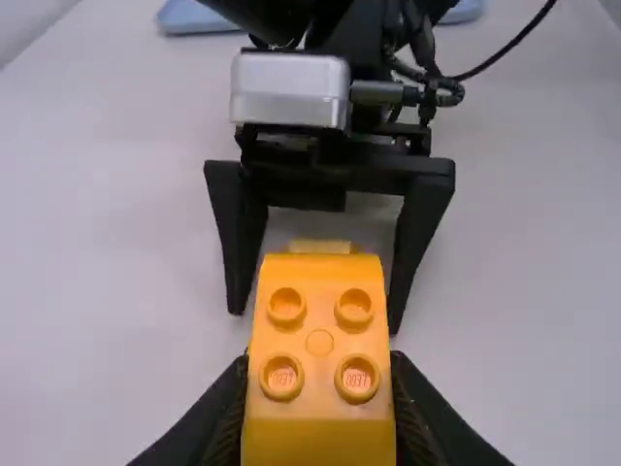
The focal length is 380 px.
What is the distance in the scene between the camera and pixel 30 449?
185 millimetres

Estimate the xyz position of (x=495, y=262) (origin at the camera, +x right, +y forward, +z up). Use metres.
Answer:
(0.106, 0.227, -0.016)

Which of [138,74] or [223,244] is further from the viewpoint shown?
[138,74]

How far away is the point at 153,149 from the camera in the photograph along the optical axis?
322 millimetres

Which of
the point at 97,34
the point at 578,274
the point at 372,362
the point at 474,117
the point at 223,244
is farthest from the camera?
the point at 97,34

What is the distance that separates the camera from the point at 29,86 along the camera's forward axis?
41.0 cm

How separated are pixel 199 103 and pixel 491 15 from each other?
0.333 meters

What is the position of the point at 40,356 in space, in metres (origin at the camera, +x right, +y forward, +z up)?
(-0.159, 0.214, -0.068)

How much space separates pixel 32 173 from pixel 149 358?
220 mm

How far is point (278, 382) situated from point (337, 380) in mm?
13

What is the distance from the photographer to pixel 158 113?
355mm

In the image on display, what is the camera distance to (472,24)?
40.8 cm

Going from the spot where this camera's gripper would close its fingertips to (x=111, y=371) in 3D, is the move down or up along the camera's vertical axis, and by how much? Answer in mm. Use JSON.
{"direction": "down", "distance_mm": 39}

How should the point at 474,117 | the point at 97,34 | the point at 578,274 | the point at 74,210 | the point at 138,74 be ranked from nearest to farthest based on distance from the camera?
the point at 578,274 → the point at 74,210 → the point at 474,117 → the point at 138,74 → the point at 97,34

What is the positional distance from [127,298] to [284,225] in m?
0.108

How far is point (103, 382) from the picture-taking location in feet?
0.662

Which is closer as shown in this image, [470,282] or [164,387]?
[164,387]

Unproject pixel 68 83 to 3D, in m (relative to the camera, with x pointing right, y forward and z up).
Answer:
(-0.273, 0.408, 0.167)

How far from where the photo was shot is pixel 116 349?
0.212 m

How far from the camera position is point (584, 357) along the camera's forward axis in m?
0.189

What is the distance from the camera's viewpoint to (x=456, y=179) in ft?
0.890

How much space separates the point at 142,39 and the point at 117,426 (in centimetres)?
44.5

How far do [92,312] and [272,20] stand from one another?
199 mm

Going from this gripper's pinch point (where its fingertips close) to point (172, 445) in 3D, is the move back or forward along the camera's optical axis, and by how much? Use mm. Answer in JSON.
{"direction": "back", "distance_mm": 39}

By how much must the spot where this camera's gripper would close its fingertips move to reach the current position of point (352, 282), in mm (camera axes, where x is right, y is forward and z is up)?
(8, 1, 23)

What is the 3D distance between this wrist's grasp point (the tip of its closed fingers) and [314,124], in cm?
8.1

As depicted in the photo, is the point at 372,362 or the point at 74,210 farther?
the point at 74,210
